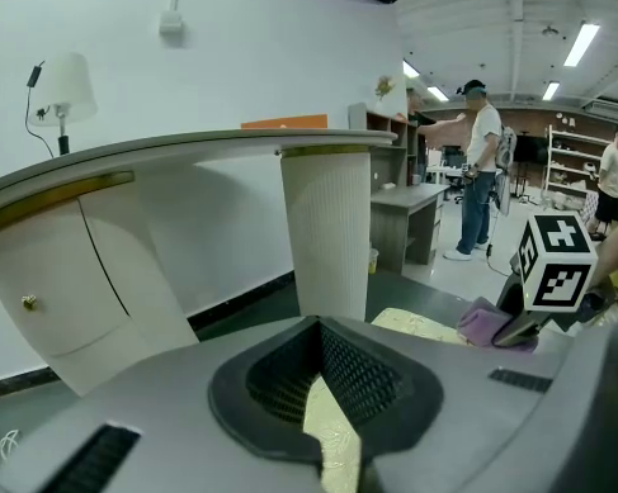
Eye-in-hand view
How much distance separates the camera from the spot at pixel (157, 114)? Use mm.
504 millimetres
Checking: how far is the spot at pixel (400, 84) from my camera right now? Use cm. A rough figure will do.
130 centimetres
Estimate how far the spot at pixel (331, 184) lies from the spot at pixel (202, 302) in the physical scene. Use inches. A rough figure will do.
31 inches
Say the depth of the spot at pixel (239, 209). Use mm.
828 millimetres
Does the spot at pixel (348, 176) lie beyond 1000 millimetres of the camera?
No
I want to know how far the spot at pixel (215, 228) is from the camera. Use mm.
784 millimetres
